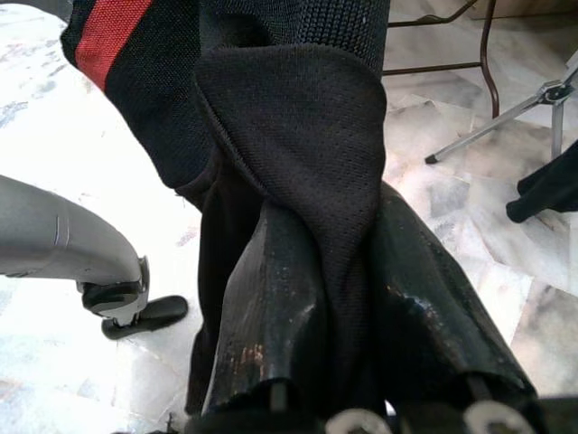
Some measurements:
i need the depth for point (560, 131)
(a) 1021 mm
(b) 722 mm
(a) 1021 mm
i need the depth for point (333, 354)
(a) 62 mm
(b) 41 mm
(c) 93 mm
(a) 62 mm
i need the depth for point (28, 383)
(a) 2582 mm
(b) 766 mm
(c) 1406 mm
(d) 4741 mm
(b) 766 mm
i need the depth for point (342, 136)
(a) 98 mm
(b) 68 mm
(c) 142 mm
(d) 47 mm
(b) 68 mm
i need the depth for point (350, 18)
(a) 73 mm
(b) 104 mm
(a) 73 mm
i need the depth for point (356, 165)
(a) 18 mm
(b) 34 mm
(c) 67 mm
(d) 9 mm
(c) 67 mm
